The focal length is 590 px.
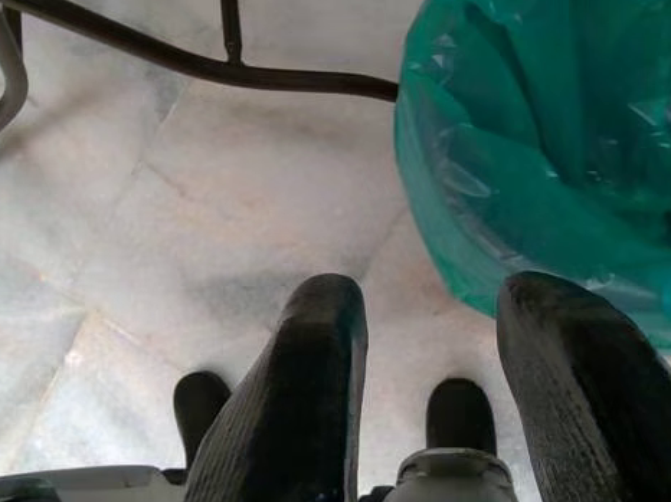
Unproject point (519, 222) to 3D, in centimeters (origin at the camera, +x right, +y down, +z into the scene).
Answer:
(11.7, -1.8, 36.4)

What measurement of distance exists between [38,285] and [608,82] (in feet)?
2.248

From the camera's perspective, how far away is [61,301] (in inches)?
28.87

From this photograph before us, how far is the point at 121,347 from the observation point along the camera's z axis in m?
0.706

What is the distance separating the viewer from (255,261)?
2.263 feet

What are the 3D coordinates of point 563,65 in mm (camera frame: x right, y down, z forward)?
(171, -138, 425)

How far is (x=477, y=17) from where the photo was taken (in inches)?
15.09

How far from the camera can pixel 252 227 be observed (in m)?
0.697

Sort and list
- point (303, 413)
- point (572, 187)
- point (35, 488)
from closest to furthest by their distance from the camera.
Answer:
point (303, 413), point (35, 488), point (572, 187)

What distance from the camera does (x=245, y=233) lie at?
0.698 m

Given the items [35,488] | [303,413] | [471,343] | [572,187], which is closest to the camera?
[303,413]

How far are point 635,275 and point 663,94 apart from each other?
22.3 cm

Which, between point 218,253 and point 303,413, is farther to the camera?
point 218,253

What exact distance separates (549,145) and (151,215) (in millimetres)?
486

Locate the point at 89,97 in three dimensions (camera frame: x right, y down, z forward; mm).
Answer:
(-320, -200, 770)

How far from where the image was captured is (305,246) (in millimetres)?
681

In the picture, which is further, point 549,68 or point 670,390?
point 549,68

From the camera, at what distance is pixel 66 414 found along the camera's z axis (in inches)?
27.85

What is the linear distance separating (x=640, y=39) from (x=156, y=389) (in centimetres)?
60.6

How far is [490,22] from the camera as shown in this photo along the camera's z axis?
386 millimetres

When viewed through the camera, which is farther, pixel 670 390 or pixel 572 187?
pixel 572 187

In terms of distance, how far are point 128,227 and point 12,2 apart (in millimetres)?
323

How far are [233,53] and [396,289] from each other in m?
0.303
